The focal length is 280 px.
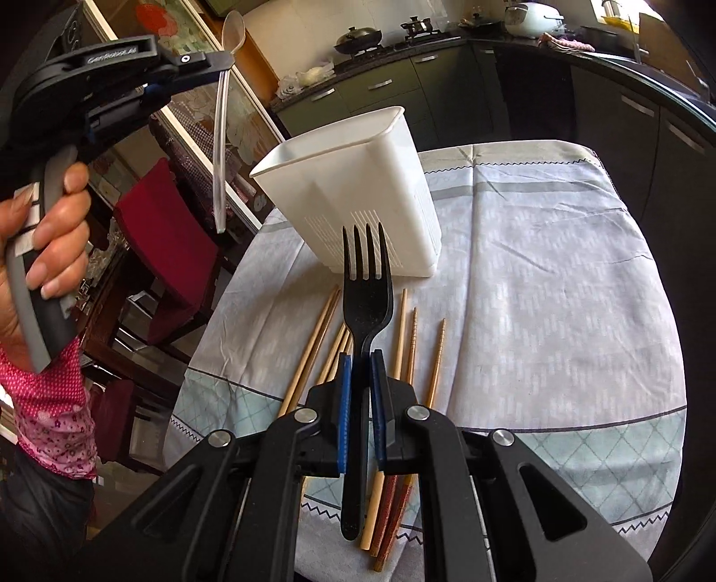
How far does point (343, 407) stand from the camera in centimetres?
8.3

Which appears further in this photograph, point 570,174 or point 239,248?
point 239,248

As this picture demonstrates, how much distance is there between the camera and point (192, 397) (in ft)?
0.985

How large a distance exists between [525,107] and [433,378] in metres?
1.438

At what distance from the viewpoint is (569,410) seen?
0.136 meters

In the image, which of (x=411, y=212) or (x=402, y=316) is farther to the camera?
(x=402, y=316)

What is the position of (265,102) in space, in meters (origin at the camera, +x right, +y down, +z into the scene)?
(-0.563, -1.208, 1.351)

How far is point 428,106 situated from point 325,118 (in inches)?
25.14

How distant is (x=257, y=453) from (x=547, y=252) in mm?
268

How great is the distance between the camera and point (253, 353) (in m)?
0.299

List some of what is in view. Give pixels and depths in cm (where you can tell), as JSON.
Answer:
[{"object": "black plastic fork", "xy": [367, 286]}, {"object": "pale patterned tablecloth", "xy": [559, 268], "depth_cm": 19.8}]

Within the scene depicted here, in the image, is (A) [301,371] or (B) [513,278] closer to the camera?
(B) [513,278]

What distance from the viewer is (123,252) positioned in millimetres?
1236

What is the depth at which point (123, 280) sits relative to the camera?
46.73 inches

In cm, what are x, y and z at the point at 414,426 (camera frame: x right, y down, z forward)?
(1.7, 3.7, 7.2)

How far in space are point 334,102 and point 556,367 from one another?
170.5 cm

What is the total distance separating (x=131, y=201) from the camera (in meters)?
0.677

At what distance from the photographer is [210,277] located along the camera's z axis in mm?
1174
